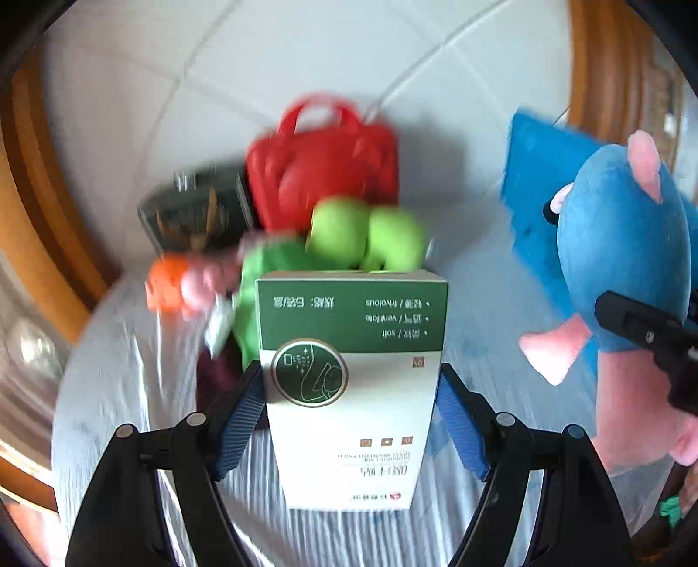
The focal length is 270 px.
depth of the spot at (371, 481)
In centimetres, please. The spot at (371, 481) sits about 10.8 cm away.
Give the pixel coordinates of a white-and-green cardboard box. (351, 371)
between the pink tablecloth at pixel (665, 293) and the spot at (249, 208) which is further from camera I don't see the pink tablecloth anywhere in the frame.
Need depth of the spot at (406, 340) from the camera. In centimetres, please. The spot at (406, 340) sits about 9.6 cm away.
